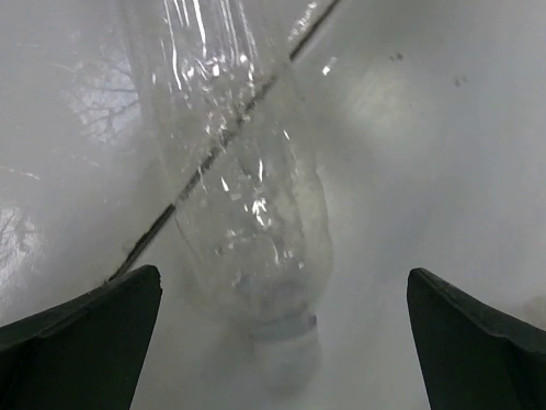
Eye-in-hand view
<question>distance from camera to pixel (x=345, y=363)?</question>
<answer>around 22.8 cm</answer>
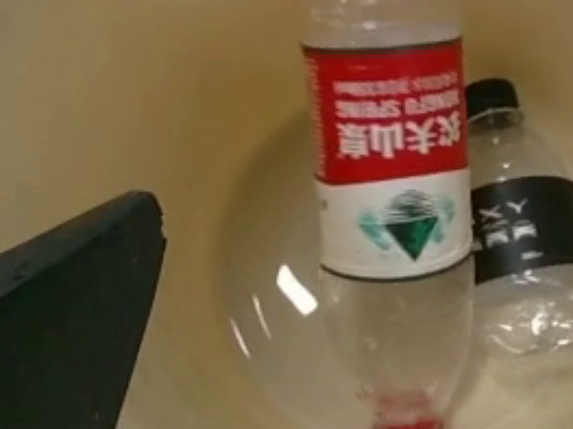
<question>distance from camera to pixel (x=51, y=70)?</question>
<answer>around 24.5 cm</answer>
